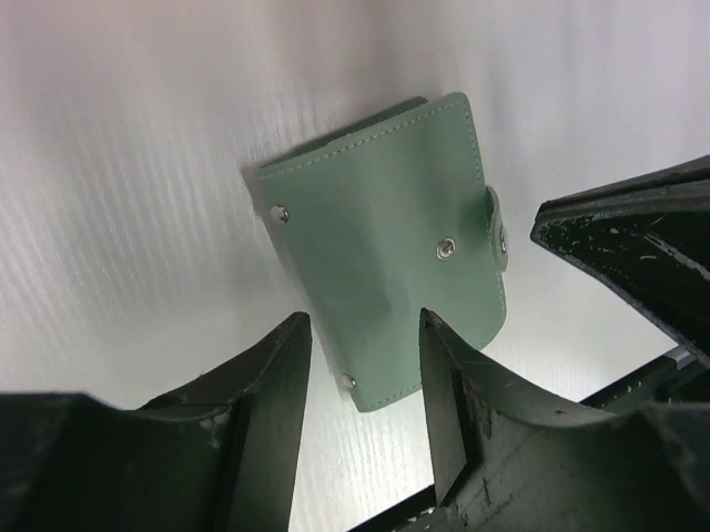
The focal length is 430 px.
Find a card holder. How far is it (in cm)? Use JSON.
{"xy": [383, 207], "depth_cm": 15.6}
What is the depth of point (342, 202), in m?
0.151
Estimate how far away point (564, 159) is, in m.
0.210
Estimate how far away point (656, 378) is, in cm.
28.6
